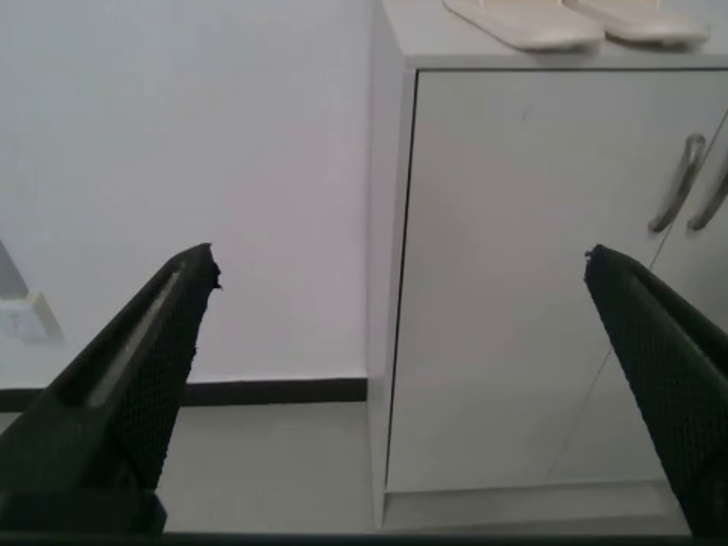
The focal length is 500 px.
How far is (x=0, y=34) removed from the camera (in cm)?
48.1

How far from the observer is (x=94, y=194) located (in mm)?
589

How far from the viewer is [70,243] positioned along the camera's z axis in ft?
2.055

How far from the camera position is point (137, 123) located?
0.544 m

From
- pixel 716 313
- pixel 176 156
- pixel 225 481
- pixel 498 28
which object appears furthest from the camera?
pixel 225 481

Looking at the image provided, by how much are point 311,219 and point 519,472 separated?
0.433m

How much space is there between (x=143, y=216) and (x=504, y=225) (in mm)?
452

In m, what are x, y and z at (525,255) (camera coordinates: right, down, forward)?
(0.129, -0.014, 0.393)

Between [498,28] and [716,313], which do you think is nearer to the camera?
[498,28]

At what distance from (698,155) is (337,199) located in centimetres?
38.4

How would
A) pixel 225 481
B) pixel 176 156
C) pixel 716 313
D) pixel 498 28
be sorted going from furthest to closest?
1. pixel 225 481
2. pixel 176 156
3. pixel 716 313
4. pixel 498 28

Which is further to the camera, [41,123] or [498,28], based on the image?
[41,123]

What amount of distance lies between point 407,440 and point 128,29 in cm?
52.7

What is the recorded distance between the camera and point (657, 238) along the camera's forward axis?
0.395m

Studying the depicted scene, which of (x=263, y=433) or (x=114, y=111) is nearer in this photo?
(x=114, y=111)

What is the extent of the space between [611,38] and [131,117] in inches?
18.67

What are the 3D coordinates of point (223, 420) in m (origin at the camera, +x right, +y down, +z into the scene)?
(-0.238, 0.249, 0.819)

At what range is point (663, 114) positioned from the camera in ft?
1.077

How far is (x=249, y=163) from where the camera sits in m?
0.583

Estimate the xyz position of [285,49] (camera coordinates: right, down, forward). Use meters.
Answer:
(-0.083, -0.234, 0.514)

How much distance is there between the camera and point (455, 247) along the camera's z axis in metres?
0.380

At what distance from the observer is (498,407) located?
0.536 meters

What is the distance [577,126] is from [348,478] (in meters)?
0.632
